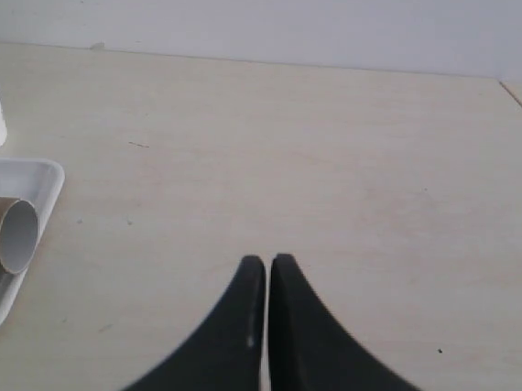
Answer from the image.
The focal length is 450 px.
the cardboard tube at <10, 224> left/right from fingers:
left 6.9 inches
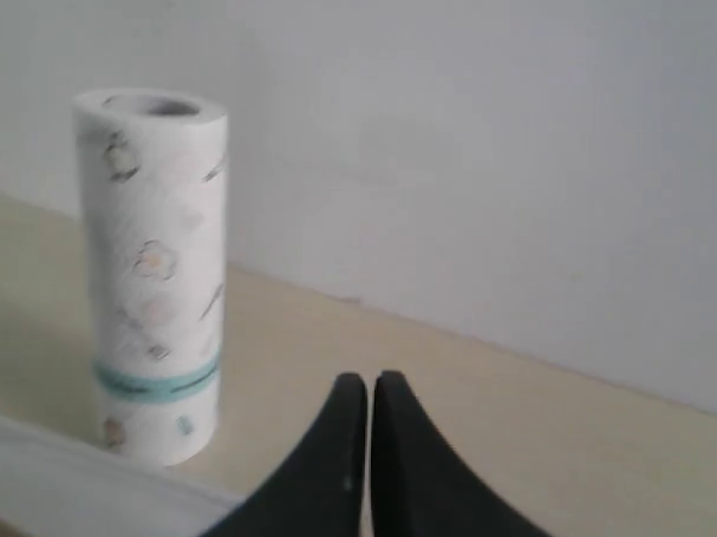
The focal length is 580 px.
the roll at <150, 146> left/right from fingers:
left 4.1 inches
